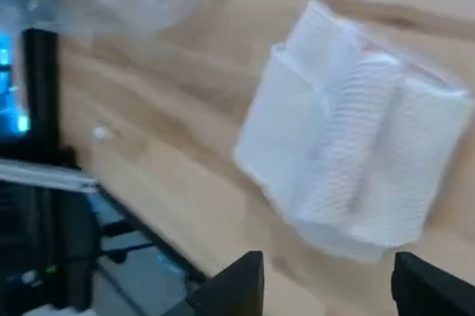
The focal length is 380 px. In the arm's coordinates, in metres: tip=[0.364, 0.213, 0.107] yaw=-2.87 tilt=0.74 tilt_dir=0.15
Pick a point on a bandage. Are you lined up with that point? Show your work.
Bandage: pixel (354, 143)
Where the gripper would land, going straight down: (468, 194)
Gap right in the image: about -0.032 m
Gap up in the image: about 0.028 m
Image right, in the arm's axes = (cos(yaw), sin(yaw)) = (cos(-2.87), sin(-2.87)) = (-0.963, -0.268)
Image up, in the arm's axes = (-sin(yaw), cos(yaw)) = (0.268, -0.963)
Move = gap right * image right + gap up * image up = -0.032 * (-0.963, -0.268) + 0.028 * (0.268, -0.963) = (0.038, -0.018) m
Target = tip + move = (0.364, 0.213) + (0.038, -0.018) = (0.402, 0.195) m
Length of the move = sqrt(0.038^2 + (-0.018)^2) = 0.042 m
Lined up (within 0.02 m)? 0.042 >= 0.02, so no
